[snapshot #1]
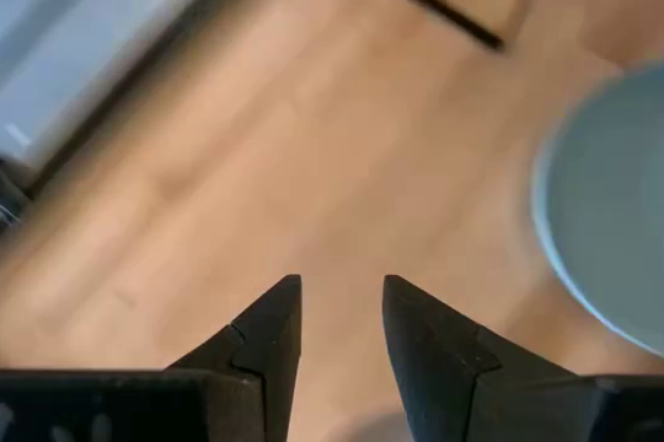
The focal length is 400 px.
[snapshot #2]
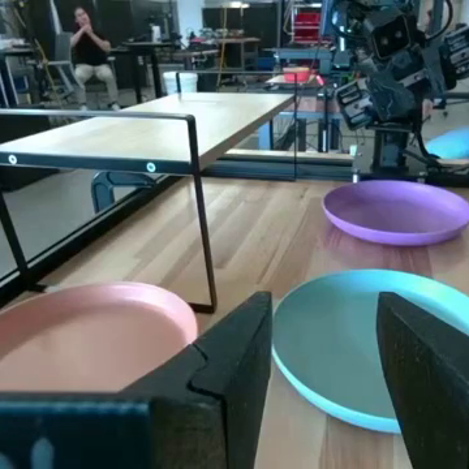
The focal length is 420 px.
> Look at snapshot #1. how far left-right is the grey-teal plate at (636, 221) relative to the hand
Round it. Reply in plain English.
The left-right offset of the grey-teal plate at (636, 221) with respect to the end effector is 8 inches right.
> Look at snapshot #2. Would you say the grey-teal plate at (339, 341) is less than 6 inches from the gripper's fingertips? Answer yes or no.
no
